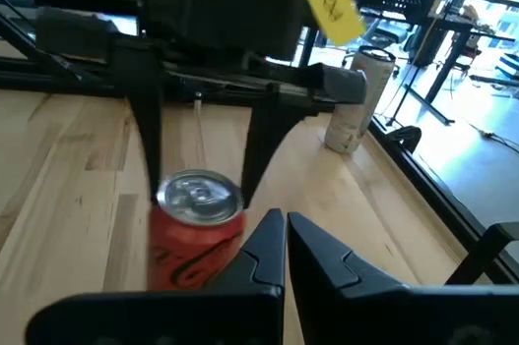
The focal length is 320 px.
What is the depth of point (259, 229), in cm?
8.7
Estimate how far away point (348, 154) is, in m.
0.516
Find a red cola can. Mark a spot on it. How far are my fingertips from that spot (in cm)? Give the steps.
Where the fingertips would meet: pixel (293, 223), depth ≈ 10.9 cm
Red cola can: pixel (198, 217), depth ≈ 19.1 cm
Forward = object depth - fingertip depth = 19.1 - 10.9 = 8.2 cm
Right of the fingertips ≈ -4.9 cm
Down from the fingertips ≈ 1.1 cm
Total distance = sqrt(forward^2 + right^2 + down^2) = sqrt(8.2^2 + (-4.9)^2 + 1.1^2) = 9.6 cm
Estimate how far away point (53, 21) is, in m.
0.149
